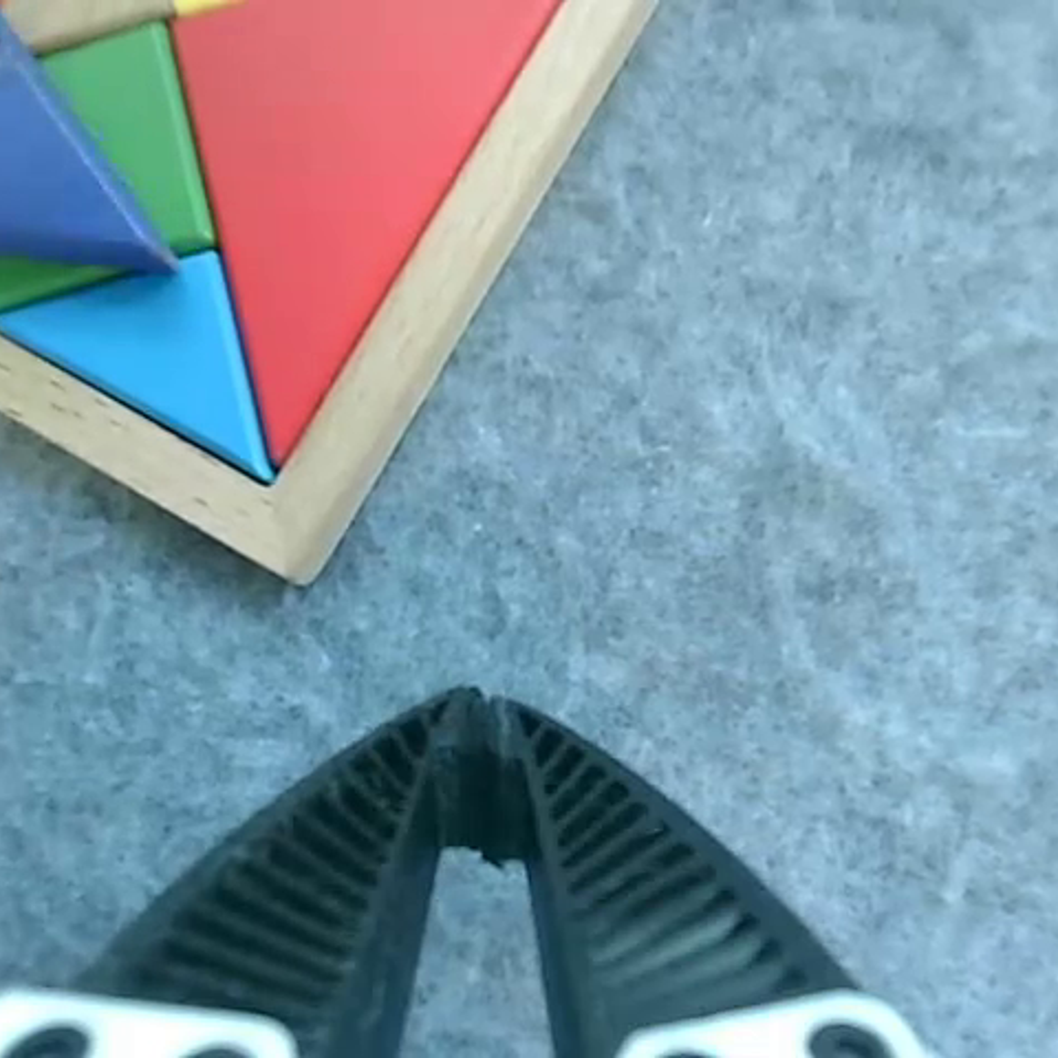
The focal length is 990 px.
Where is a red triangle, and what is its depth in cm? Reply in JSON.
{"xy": [342, 111], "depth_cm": 13.9}
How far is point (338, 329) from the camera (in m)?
0.135
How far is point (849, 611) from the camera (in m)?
0.135
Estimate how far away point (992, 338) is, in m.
0.139
